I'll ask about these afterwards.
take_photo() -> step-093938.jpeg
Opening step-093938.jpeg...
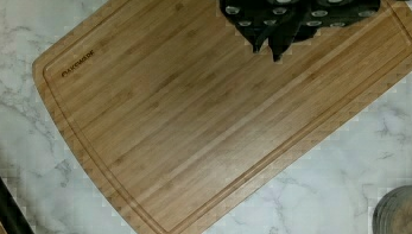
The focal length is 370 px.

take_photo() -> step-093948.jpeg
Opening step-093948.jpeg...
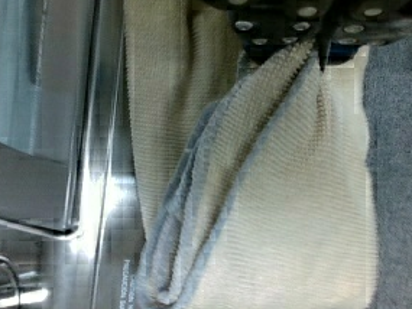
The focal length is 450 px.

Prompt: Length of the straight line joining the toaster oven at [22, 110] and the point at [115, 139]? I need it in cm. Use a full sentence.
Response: A string stretched from the toaster oven at [22, 110] to the point at [115, 139] would measure 4.3 centimetres.

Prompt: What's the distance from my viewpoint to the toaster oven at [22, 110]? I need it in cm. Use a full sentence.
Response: Measured from the camera, the toaster oven at [22, 110] is 20.3 centimetres away.

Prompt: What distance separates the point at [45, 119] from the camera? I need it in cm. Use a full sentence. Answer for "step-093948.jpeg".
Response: Measured from the camera, the point at [45, 119] is 20.6 centimetres away.

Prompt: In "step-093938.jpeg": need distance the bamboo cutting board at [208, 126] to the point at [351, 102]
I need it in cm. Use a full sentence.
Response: Going straight from the bamboo cutting board at [208, 126] to the point at [351, 102] covers 17.4 centimetres.

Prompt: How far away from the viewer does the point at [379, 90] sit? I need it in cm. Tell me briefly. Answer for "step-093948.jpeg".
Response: The depth of the point at [379, 90] is 39.9 centimetres.

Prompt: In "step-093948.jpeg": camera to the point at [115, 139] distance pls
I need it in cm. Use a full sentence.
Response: From the lens, the point at [115, 139] is about 20.9 centimetres away.

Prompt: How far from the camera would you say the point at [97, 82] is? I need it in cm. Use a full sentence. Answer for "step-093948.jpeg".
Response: The distance from the camera to the point at [97, 82] is 20.5 centimetres.

